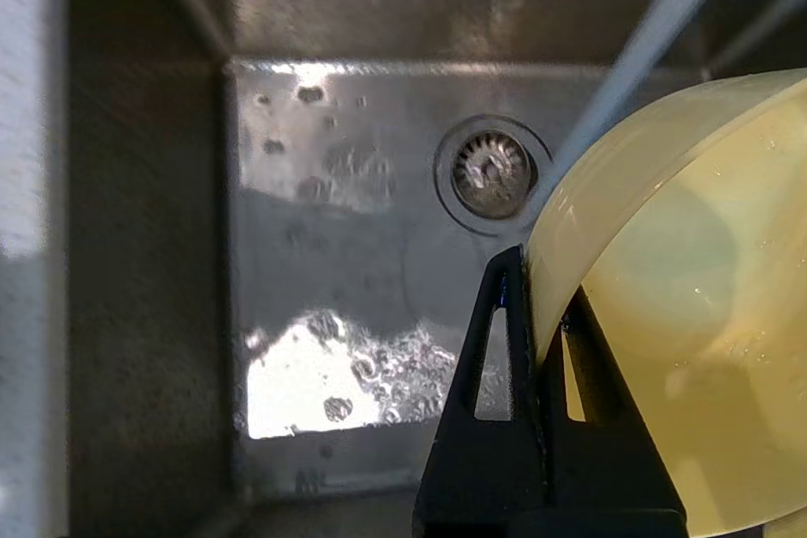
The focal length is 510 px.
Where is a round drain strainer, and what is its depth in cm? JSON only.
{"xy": [491, 171], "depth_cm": 45.2}
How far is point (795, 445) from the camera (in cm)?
14.5
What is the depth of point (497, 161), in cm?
45.4
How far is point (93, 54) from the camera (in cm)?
24.6
